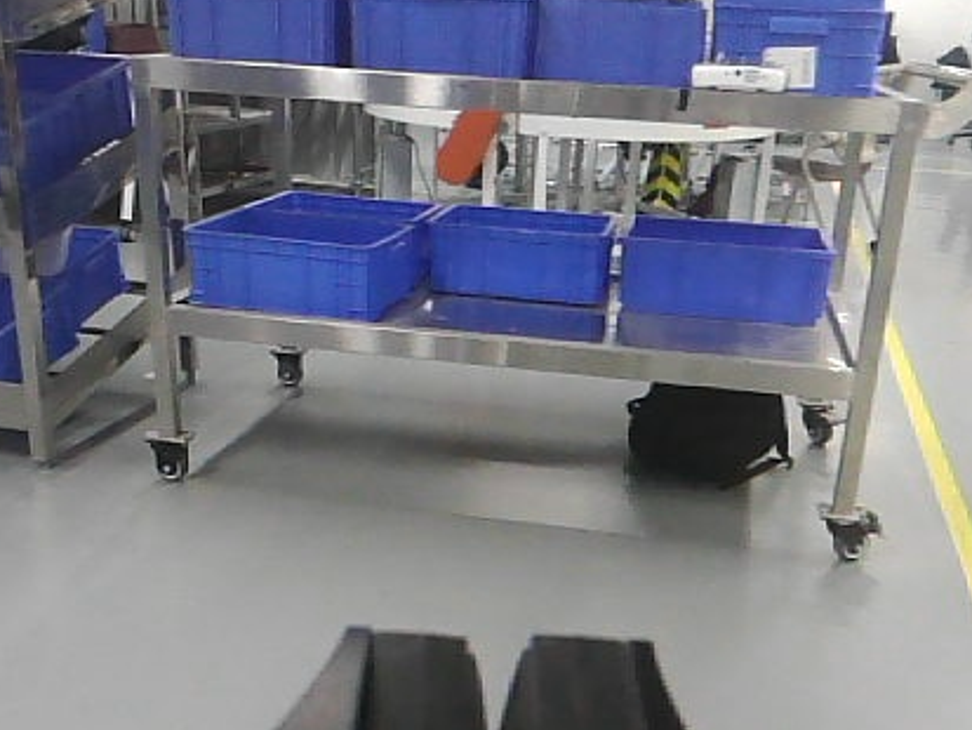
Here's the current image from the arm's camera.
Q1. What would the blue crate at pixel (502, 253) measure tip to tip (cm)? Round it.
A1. 39 cm

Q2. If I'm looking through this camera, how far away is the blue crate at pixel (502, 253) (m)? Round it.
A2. 2.56 m

